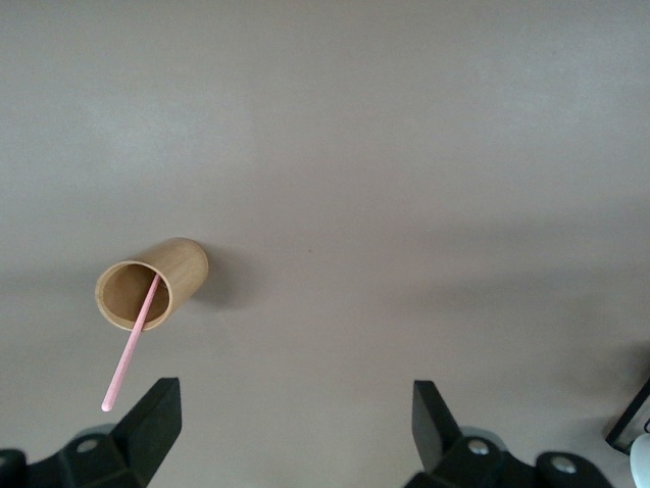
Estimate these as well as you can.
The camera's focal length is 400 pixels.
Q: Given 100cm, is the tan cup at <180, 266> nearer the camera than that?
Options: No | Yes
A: Yes
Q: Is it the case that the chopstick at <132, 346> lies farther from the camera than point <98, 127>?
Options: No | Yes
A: No
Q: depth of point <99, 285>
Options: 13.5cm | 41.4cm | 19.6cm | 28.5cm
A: 41.4cm
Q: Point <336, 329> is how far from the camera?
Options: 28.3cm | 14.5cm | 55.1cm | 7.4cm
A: 55.1cm
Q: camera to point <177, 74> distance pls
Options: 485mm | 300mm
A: 485mm
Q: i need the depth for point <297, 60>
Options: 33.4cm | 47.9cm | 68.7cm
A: 47.9cm
